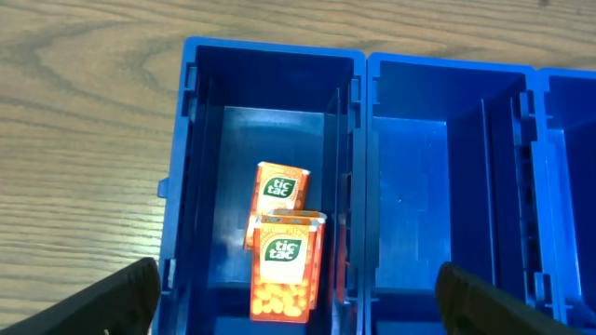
### Is the orange box located at column 282, row 180 still farther away than 20 centimetres along the line the tool tip is pointing? Return a boolean.
False

### With a tolerance of 1 centimetre, is the gripper pointed at the orange box located at column 282, row 180? Return a boolean.
False

